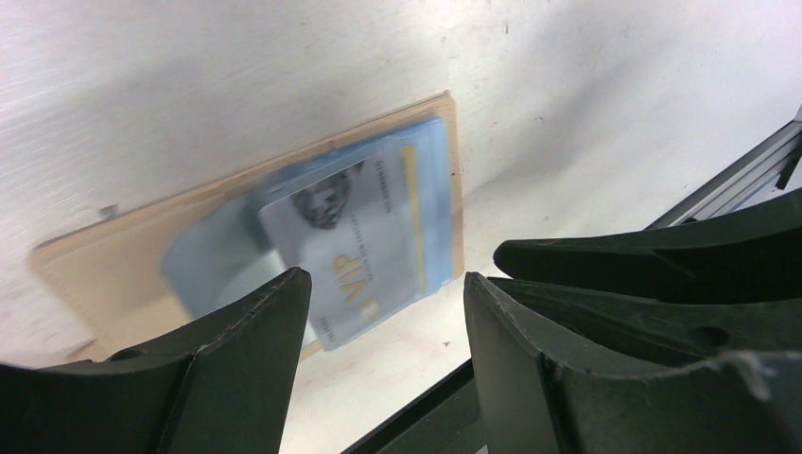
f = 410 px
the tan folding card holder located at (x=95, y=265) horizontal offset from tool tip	left: 9 cm
